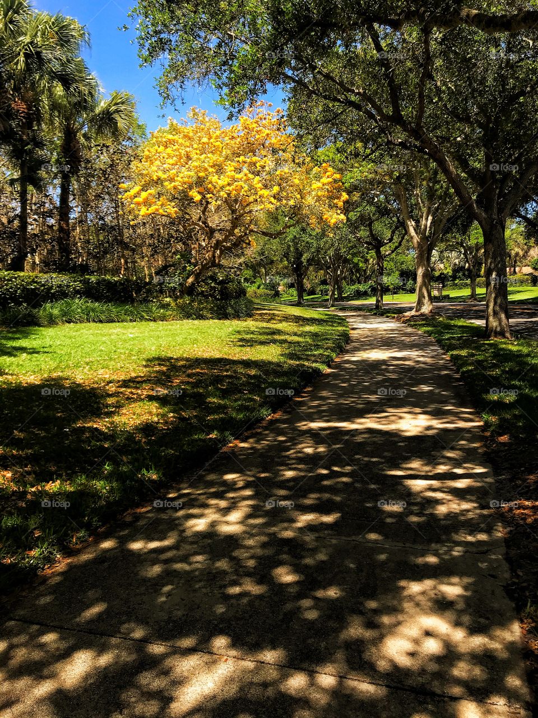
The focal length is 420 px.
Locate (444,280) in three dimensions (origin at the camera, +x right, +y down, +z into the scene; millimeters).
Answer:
(27454, -12343, 65125)

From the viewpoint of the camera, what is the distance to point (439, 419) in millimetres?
6203

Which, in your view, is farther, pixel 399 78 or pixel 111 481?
pixel 399 78

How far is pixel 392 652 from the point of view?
2.31 m

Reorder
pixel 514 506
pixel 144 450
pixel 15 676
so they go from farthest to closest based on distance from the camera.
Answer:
pixel 144 450 > pixel 514 506 > pixel 15 676

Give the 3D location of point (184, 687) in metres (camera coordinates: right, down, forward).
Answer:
(-0.43, 1.68, 2.13)

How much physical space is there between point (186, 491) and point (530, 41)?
13758 mm

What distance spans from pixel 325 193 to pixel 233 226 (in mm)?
4112

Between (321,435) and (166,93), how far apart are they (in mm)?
8987

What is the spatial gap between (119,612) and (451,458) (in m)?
3.81

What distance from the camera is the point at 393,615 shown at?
2.58 meters

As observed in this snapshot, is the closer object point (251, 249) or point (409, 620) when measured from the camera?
point (409, 620)

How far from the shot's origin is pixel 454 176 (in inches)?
472

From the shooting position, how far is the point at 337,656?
229 cm

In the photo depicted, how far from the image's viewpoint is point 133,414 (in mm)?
6148

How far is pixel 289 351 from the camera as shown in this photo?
11.6 metres

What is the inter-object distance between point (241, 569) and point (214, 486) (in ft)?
4.80

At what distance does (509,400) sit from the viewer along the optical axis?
6.48 m

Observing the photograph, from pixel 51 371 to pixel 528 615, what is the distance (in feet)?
25.7

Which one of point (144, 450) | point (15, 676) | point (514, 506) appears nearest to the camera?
point (15, 676)

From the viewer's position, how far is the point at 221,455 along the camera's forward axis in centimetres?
532

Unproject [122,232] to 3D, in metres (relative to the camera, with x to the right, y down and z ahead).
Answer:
(-7.07, -6.10, 20.05)

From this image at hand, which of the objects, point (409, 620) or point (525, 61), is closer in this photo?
point (409, 620)
